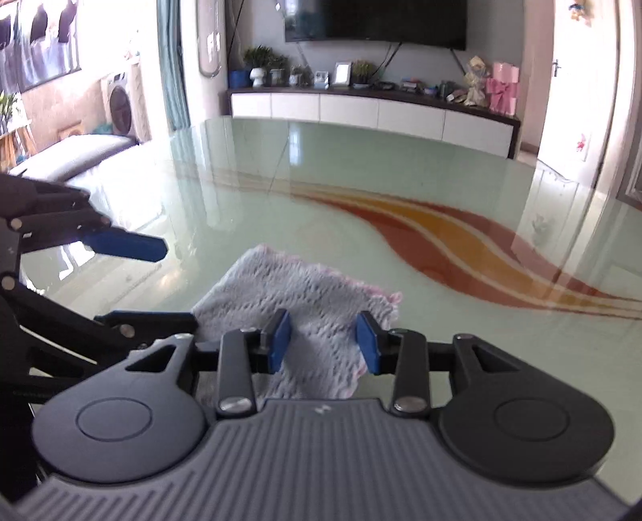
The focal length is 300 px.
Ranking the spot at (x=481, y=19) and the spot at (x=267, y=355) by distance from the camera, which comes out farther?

spot at (x=481, y=19)

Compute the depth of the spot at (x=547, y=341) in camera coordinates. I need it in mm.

165

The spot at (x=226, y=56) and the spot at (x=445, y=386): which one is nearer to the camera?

spot at (x=445, y=386)

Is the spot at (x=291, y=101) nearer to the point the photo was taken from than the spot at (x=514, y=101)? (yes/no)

No.

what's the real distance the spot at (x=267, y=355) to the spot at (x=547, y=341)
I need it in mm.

198

